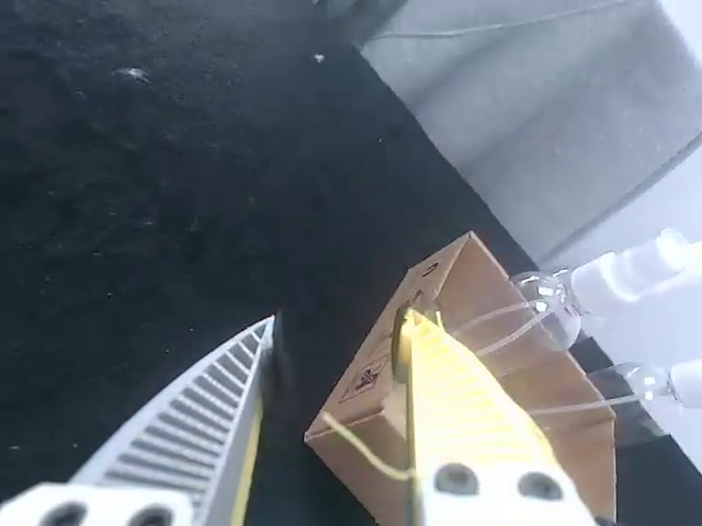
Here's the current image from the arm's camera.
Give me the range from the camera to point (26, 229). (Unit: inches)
7.2in
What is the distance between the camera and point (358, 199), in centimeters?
32.7cm
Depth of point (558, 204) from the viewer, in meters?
0.676m
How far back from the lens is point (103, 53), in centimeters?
24.4cm
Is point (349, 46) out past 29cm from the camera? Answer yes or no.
yes
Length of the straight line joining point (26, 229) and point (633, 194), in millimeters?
692mm
